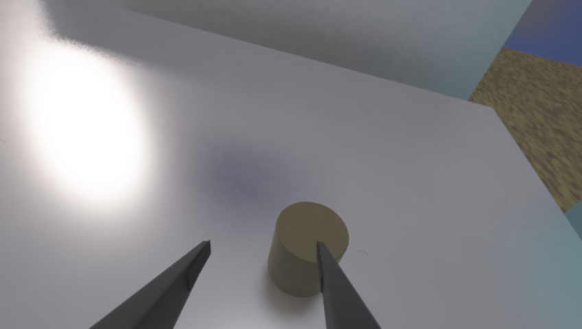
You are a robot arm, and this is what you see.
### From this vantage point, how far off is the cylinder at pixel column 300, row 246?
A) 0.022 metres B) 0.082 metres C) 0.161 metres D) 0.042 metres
C

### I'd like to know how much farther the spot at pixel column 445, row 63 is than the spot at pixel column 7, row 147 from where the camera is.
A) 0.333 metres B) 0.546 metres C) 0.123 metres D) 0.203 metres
A

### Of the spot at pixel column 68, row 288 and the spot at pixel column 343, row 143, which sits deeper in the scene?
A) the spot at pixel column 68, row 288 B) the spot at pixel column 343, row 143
B

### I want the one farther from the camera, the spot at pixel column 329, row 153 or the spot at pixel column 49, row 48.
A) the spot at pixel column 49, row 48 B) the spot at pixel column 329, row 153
A

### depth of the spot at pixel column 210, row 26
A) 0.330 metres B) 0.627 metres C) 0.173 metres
B

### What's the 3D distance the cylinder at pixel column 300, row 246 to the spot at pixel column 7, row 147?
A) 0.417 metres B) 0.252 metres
B

